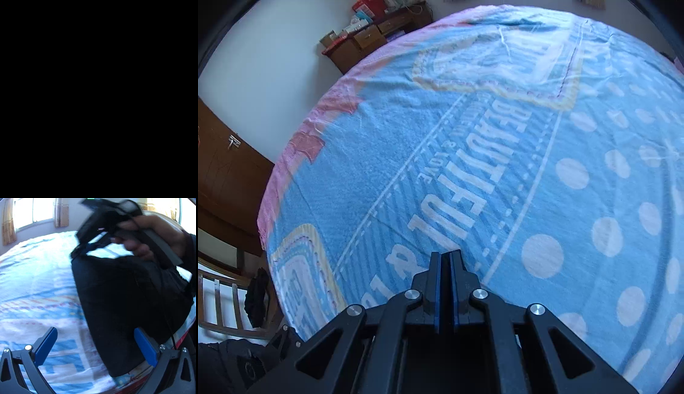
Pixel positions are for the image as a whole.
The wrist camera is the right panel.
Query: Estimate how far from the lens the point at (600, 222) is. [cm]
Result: Approx. 10.1 cm
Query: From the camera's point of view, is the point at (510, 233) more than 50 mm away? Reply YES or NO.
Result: YES
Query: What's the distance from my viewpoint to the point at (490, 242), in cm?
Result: Approx. 12.8 cm
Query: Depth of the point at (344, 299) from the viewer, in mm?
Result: Approx. 150 mm
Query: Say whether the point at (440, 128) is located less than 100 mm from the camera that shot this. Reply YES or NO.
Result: NO
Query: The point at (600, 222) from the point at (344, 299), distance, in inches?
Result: Approx. 9.2 in
